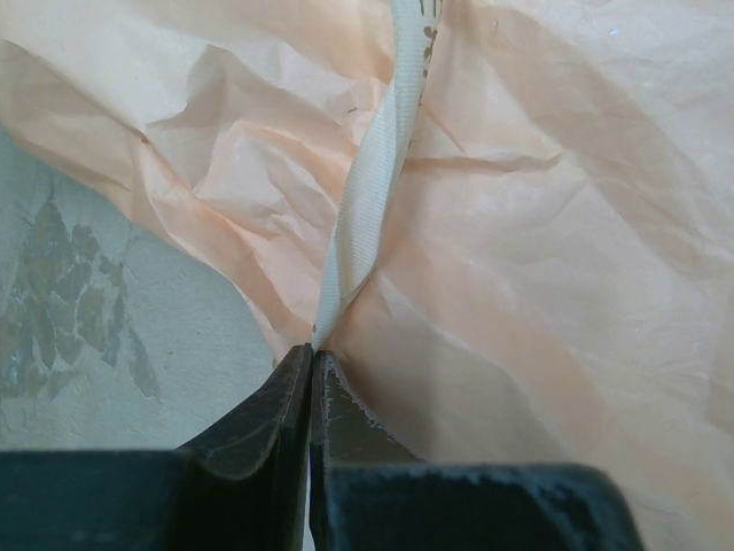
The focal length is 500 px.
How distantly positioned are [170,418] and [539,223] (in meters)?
0.175

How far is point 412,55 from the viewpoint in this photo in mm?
119

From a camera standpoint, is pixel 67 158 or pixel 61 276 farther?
pixel 61 276

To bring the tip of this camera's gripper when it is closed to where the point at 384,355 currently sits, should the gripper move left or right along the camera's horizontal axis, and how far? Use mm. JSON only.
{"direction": "right", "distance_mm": 21}

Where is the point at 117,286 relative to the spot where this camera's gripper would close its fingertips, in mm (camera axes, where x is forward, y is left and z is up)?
(76, 101, 20)

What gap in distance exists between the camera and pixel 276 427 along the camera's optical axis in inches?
3.35

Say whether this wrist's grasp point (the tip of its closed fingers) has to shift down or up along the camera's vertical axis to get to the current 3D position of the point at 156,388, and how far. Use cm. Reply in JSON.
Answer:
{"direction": "down", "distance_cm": 2.6}

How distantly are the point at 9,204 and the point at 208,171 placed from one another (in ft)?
0.580

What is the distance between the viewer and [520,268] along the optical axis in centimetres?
12.7

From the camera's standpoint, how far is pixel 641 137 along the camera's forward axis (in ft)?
0.374

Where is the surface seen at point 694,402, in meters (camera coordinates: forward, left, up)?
(0.120, -0.077, -0.030)

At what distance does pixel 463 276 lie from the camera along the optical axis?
0.429ft

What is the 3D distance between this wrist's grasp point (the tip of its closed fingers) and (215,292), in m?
0.078

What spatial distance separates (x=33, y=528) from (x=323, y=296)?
0.343 ft

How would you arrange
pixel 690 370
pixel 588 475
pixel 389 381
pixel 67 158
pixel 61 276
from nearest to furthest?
pixel 588 475
pixel 690 370
pixel 389 381
pixel 67 158
pixel 61 276

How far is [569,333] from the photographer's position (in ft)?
0.410

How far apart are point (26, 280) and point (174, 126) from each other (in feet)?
0.549

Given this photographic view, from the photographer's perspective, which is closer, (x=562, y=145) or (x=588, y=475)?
(x=588, y=475)

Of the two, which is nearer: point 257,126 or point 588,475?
point 588,475

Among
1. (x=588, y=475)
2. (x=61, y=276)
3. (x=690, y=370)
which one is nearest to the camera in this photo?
(x=588, y=475)

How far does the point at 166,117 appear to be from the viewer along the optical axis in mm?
135

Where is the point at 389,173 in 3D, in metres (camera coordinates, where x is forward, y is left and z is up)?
(0.123, -0.005, 0.025)

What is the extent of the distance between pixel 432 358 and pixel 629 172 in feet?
0.215

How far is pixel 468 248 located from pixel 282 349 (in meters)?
0.063

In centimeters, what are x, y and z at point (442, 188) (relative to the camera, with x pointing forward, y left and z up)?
(13.2, -2.0, 2.3)

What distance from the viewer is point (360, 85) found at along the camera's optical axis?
0.418 feet

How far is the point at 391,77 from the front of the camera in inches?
4.85
